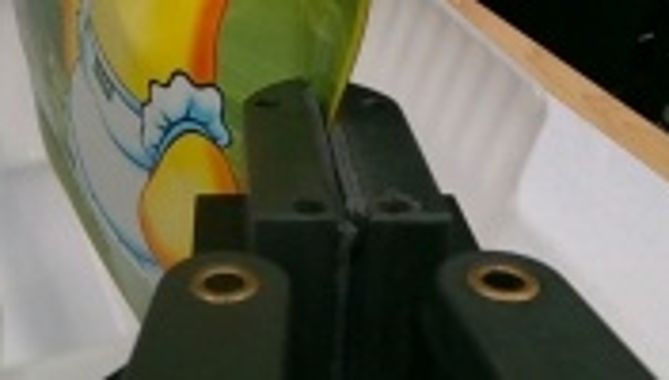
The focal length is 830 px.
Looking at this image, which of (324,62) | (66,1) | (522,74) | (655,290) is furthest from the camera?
(655,290)

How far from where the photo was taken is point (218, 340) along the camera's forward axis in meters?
0.064

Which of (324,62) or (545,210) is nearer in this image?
(324,62)

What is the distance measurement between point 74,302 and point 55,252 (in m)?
0.025

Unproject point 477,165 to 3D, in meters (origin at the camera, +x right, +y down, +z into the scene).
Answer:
(0.055, -0.010, 0.332)

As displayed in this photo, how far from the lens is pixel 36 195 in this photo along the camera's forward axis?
328mm

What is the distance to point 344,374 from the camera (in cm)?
8.4

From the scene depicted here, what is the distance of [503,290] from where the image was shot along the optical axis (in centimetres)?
7.4

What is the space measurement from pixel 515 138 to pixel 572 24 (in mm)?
1388

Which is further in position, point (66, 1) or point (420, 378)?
point (66, 1)

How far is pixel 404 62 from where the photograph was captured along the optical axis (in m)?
0.361

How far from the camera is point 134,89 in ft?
0.400

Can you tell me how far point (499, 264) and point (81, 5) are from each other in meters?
0.081

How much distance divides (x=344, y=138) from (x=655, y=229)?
0.345m

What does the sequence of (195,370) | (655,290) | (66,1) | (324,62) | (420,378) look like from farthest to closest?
(655,290) > (66,1) > (324,62) > (420,378) > (195,370)

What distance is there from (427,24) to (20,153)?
181 mm

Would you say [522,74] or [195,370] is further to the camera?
[522,74]

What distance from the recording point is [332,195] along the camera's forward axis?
0.083 meters

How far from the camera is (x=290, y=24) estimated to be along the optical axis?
0.107 meters

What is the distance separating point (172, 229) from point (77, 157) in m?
0.028

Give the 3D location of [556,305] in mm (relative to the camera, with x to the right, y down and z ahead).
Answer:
(18, 9, 71)

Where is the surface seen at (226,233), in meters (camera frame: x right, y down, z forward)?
(-0.012, 0.005, 0.088)

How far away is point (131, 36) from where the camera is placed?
0.385 feet
